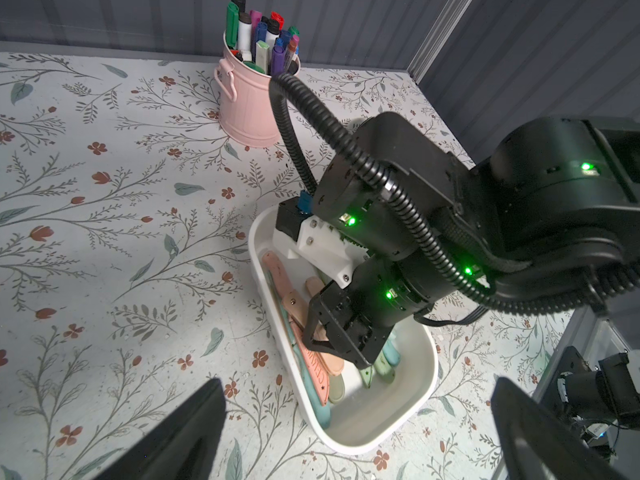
In the plane normal to the approach direction, the tool must move to align with the pen pot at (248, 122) by 0.151 m to the left and 0.050 m up.
The forward offset of the pen pot from the gripper's fingertips along the gripper's axis is 0.343 m.
